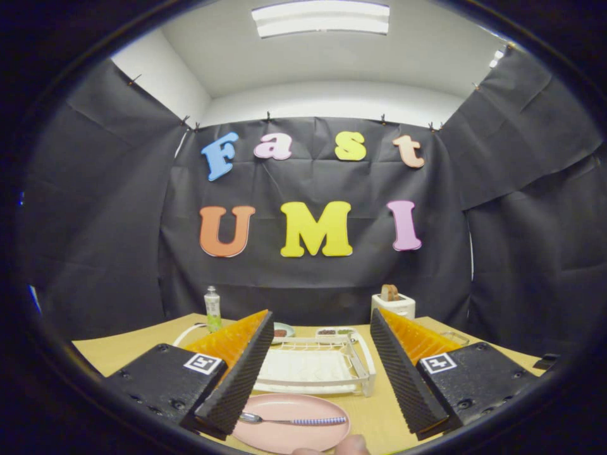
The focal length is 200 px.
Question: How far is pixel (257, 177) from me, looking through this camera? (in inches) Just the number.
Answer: 42.1

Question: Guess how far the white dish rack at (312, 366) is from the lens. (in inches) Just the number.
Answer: 15.7

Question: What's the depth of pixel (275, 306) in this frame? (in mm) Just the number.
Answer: 908

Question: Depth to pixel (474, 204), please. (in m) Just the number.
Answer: 0.841

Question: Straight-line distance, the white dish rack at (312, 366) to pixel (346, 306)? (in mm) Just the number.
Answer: 529

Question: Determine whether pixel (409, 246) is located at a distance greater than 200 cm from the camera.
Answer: no

